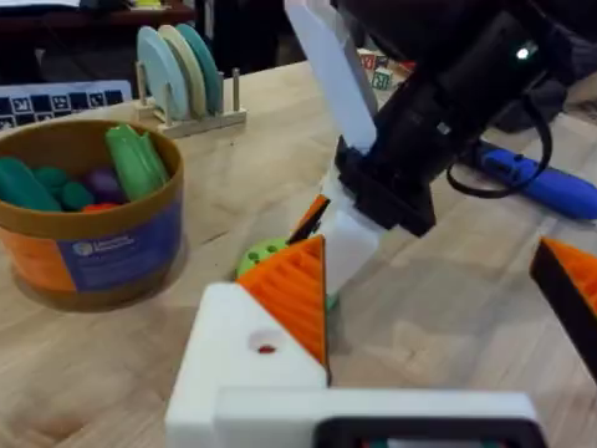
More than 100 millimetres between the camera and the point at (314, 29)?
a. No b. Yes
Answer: b
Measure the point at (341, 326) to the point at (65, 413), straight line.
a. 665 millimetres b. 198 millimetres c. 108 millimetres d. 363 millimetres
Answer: b
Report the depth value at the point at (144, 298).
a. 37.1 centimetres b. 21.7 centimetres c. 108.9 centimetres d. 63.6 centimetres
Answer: a
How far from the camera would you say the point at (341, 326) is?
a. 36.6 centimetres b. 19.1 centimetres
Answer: a
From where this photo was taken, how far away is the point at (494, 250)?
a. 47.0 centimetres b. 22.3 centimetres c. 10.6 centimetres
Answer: a
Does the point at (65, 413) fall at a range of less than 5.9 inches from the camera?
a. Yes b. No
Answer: b
